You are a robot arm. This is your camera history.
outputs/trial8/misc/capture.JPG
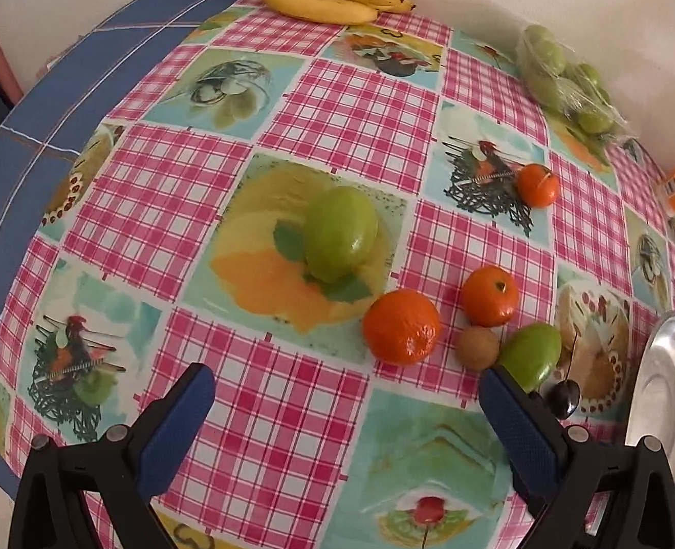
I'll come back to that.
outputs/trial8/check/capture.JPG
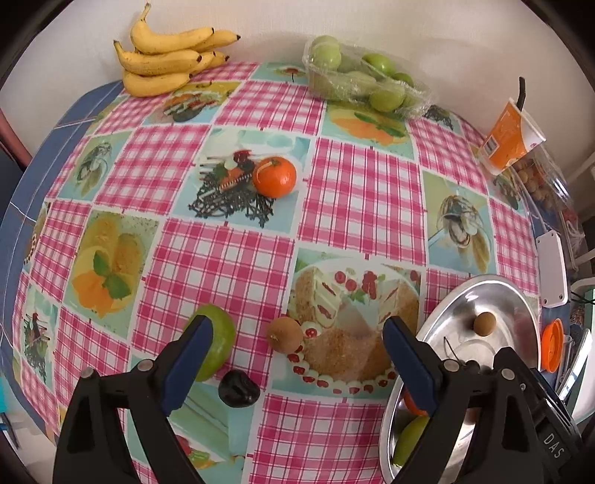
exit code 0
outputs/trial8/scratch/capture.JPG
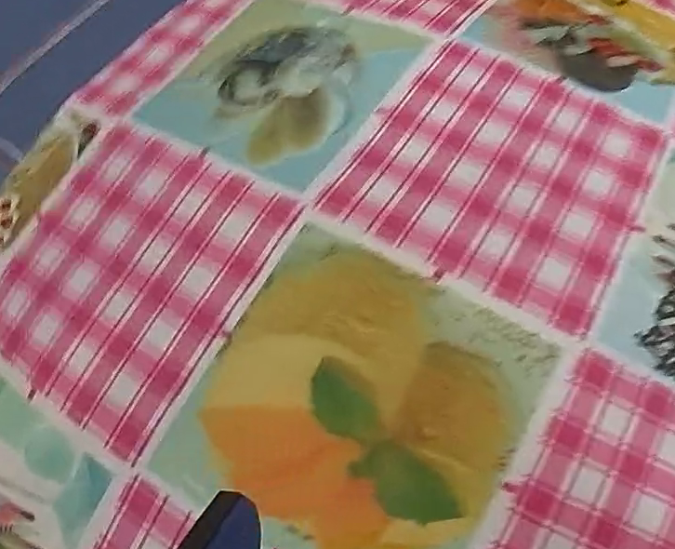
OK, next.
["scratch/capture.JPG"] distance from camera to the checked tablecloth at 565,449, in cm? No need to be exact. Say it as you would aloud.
eighteen centimetres

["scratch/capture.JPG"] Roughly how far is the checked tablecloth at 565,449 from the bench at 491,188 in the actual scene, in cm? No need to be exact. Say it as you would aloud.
eleven centimetres

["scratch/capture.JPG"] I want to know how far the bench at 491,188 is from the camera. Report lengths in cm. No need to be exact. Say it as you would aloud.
twenty-three centimetres

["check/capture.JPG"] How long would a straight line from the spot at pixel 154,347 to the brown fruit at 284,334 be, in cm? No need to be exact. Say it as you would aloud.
eleven centimetres

